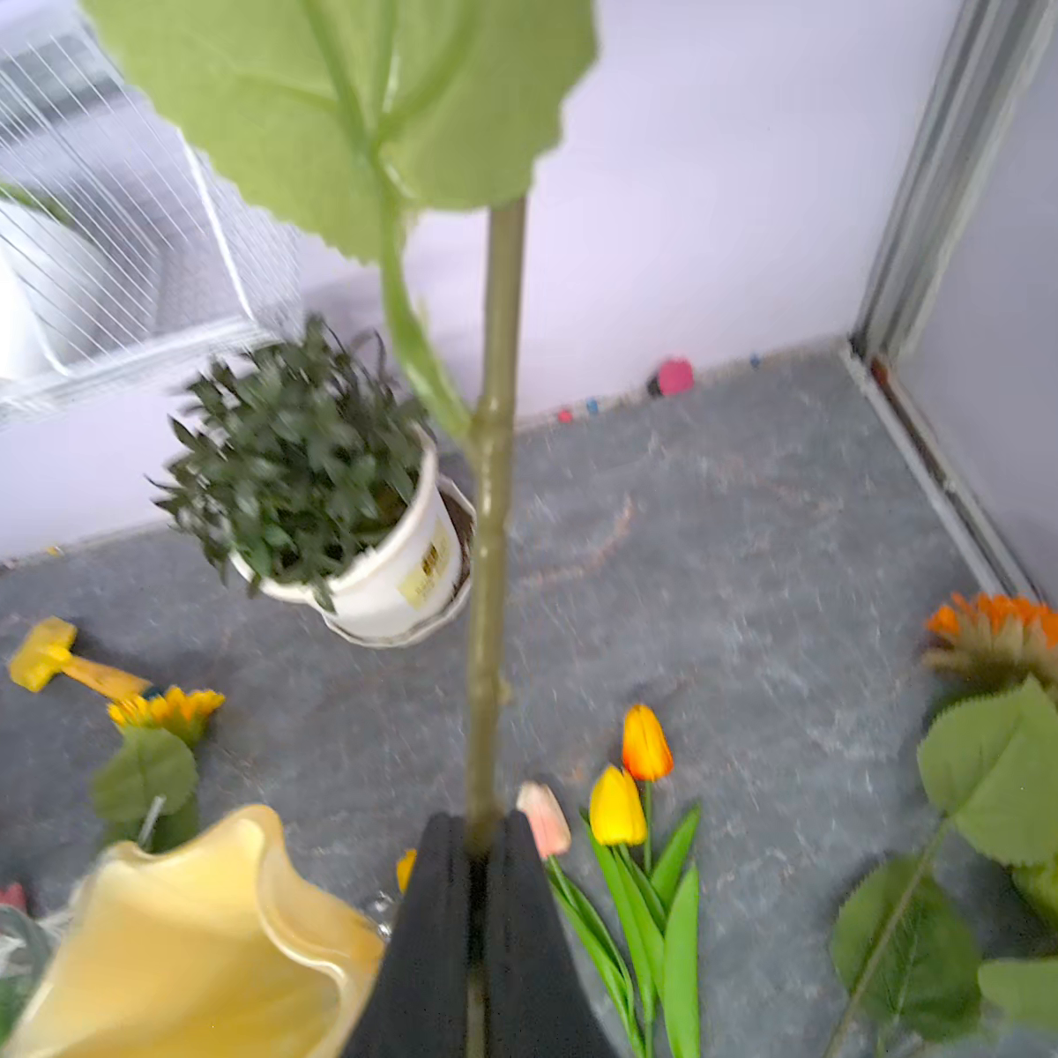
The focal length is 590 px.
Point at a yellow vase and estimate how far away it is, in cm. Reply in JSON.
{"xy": [212, 957], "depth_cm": 28.5}
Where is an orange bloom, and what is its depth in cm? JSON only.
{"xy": [648, 758], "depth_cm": 40.0}
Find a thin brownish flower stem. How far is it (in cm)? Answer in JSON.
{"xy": [924, 861], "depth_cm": 34.7}
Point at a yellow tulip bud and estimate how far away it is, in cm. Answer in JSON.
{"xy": [618, 813], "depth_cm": 38.8}
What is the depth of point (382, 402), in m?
0.41
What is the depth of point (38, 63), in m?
0.31
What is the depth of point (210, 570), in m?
0.62
